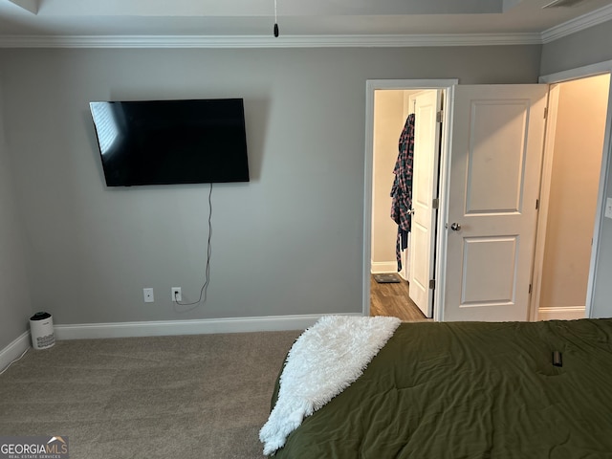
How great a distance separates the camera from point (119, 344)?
3400 millimetres

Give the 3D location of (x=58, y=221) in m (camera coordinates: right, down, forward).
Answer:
(-2.03, -0.07, 3.33)

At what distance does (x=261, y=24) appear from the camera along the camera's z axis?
9.13ft

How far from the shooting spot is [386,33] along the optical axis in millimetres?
3111

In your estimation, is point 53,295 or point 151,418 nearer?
point 151,418

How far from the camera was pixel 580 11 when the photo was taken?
8.66 feet

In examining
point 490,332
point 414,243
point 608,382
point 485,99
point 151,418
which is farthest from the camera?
point 414,243

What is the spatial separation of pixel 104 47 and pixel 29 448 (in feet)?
8.89

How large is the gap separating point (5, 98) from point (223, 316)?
2.41m

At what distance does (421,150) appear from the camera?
3.84m

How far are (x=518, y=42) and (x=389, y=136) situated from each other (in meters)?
1.92

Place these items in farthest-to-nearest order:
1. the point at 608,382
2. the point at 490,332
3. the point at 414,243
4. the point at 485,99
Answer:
1. the point at 414,243
2. the point at 485,99
3. the point at 490,332
4. the point at 608,382

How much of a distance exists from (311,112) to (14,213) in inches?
99.0

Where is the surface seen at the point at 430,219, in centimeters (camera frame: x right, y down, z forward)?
(112, -9, 363)

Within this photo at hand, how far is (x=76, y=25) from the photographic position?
2740 mm

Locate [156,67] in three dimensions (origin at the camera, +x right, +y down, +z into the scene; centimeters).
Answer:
(-116, -125, 314)

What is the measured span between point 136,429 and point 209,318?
50.5 inches

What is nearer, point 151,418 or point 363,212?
point 151,418

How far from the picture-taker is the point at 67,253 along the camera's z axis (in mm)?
3385

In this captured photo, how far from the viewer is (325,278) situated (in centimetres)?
356

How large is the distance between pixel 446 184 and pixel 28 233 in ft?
11.4

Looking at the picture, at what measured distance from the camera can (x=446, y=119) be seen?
3318 millimetres

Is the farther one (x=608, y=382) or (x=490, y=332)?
(x=490, y=332)
